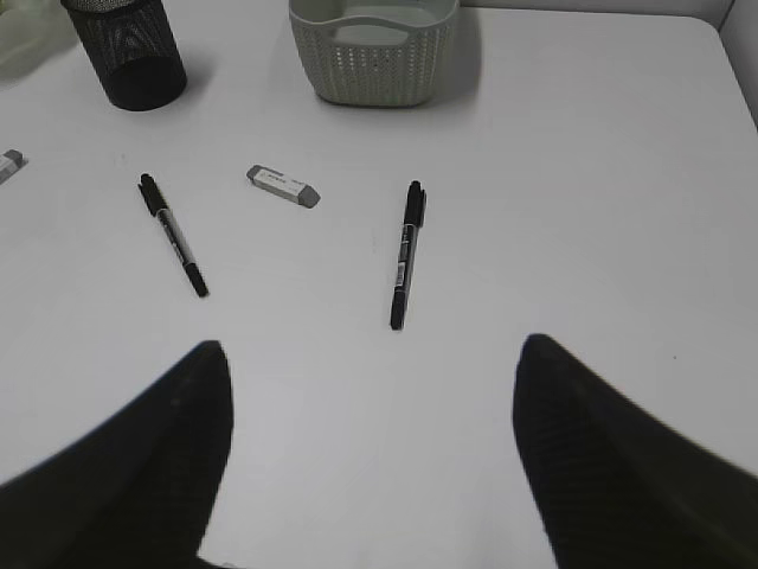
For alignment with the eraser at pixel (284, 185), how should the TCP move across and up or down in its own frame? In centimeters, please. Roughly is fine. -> left 7 centimeters, down 7 centimeters
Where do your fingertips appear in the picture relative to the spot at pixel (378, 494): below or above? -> above
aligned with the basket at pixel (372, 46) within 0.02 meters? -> no
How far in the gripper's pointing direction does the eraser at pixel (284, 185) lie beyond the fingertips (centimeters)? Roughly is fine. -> 36 centimeters
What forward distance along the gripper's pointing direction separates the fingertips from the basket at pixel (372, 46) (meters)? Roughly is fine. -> 0.41 meters
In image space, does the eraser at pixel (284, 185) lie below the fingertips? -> no
